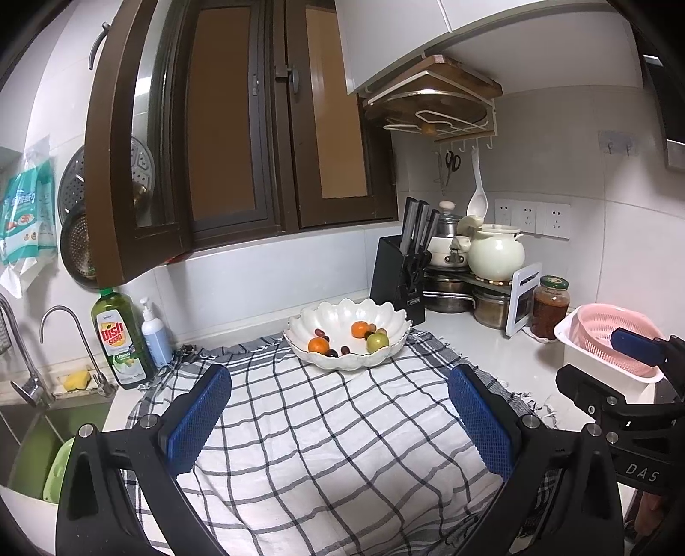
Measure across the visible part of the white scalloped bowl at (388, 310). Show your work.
Physical size ≈ 26.6 cm
Edges: (284, 333), (406, 335)
Size in pixels = √((406 - 284)² + (335 - 333)²) = 122 px
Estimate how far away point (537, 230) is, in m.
0.559
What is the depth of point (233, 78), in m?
0.584
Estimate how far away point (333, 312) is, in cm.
69.3
